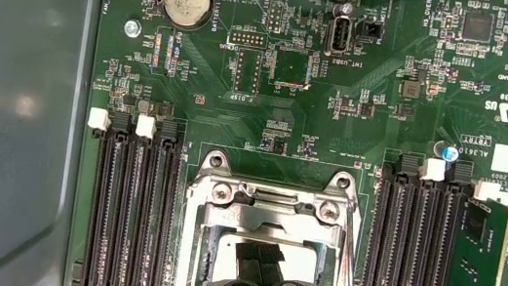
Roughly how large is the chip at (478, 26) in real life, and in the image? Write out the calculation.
Real size ≈ 1.2 cm
Edge pixels: (463, 24), (491, 29)
Apparent size = √((491 - 463)² + (29 - 24)²) = 28 px
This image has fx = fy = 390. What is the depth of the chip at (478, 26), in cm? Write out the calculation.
Depth = focal length · real size / apparent size = 390 · 1.2 / 28 = 16.7 cm
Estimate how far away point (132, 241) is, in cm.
17.4
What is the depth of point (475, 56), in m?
0.161
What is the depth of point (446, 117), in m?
0.162
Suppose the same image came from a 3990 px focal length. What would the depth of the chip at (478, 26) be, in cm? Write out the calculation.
Depth = focal length · real size / apparent size = 3990 · 1.2 / 28 = 171.0 cm
